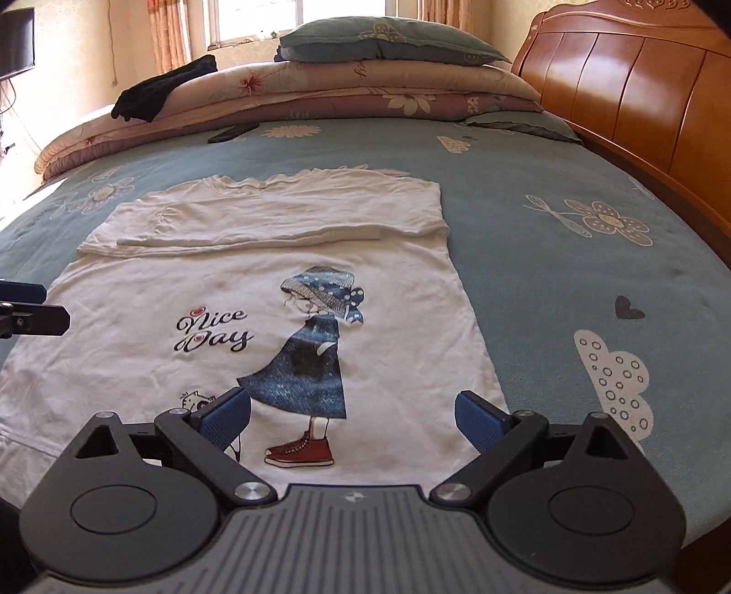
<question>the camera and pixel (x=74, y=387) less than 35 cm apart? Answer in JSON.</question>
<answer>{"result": true}</answer>
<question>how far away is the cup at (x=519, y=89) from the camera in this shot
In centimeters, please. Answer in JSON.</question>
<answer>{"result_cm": null}</answer>
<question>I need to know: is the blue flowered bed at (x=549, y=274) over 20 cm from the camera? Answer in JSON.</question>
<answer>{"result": true}</answer>
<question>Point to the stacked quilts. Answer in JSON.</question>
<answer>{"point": [346, 91]}</answer>
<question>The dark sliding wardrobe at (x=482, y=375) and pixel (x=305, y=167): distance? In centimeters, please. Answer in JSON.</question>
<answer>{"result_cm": null}</answer>
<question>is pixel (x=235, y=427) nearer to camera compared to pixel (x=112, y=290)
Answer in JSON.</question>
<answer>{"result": true}</answer>
